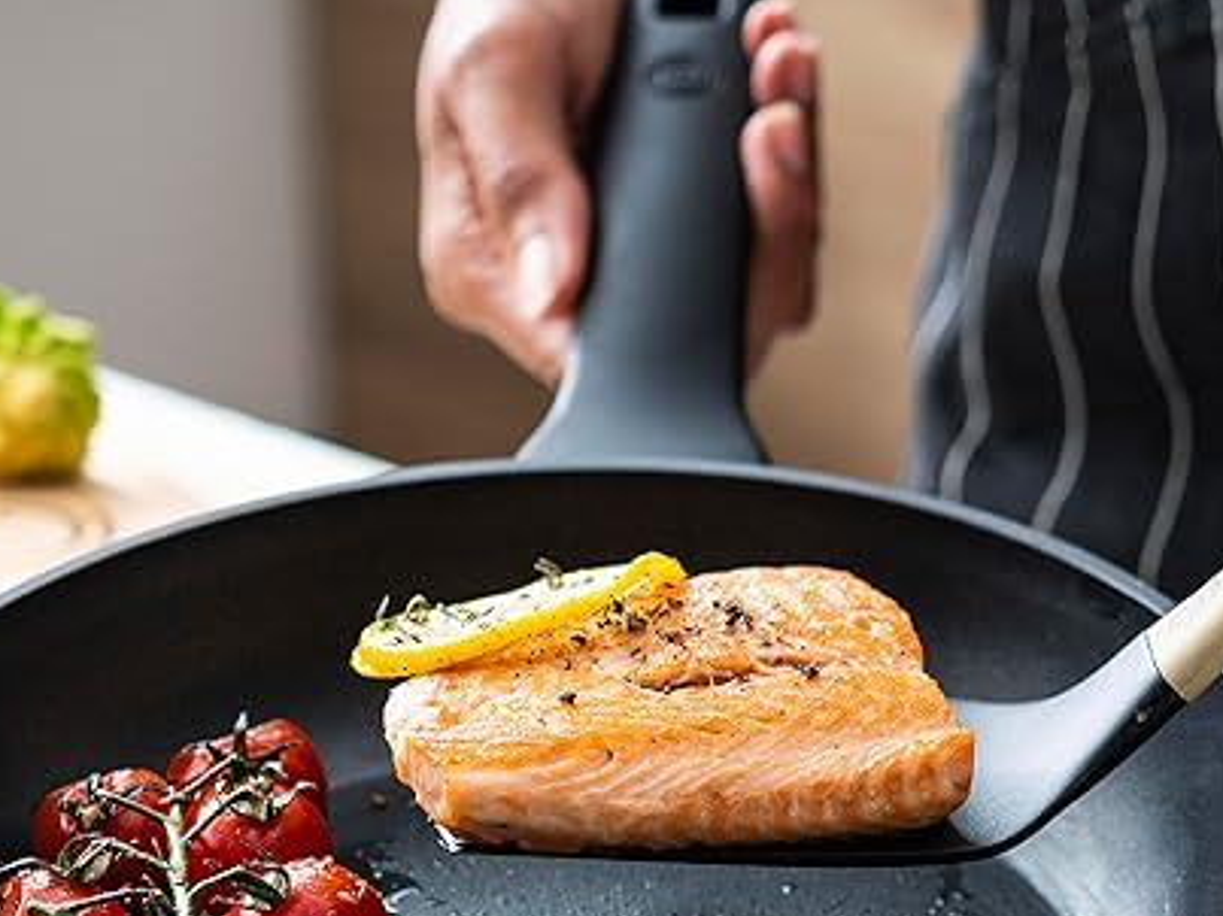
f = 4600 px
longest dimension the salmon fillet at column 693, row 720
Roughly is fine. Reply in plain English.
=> The estimated length of the salmon fillet at column 693, row 720 is 0.10 m.
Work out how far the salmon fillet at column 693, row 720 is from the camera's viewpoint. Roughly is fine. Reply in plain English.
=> In this image, the depth of the salmon fillet at column 693, row 720 is roughly 0.82 m.
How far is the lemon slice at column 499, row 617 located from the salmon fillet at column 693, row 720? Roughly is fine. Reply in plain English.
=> As the crow flies, the lemon slice at column 499, row 617 to the salmon fillet at column 693, row 720 is 0.05 m.
